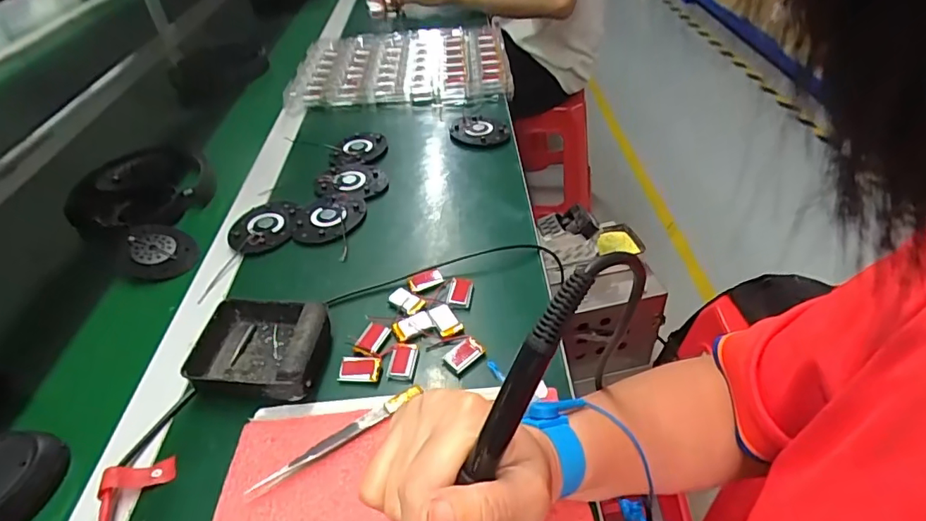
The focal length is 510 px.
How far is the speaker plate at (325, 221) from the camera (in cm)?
56.4
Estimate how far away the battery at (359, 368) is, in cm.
40.3
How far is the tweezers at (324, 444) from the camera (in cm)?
35.2
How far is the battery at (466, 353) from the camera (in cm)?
41.0
